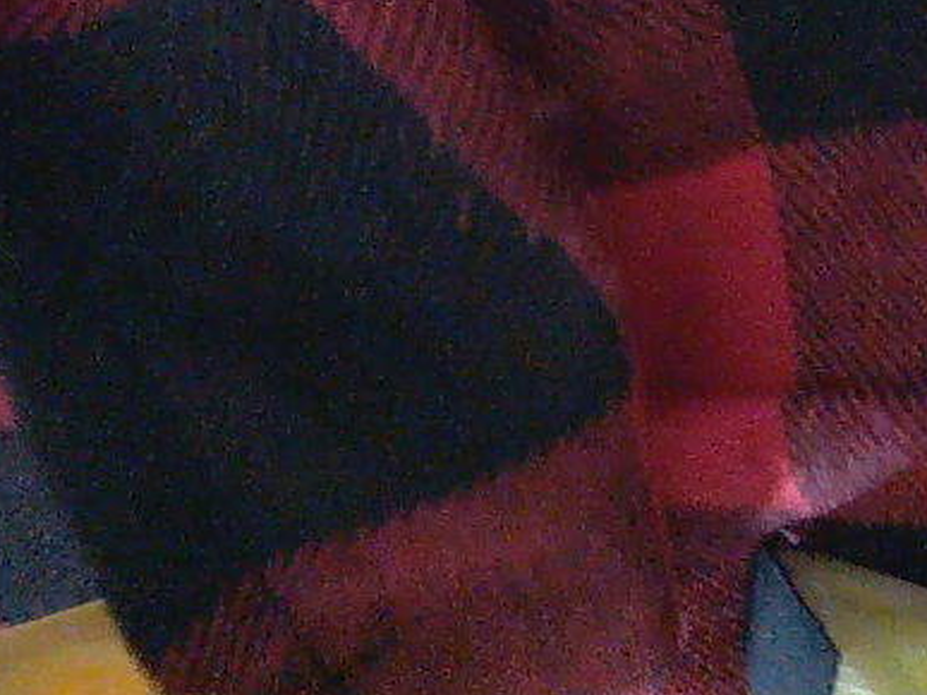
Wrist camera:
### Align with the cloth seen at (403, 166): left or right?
left

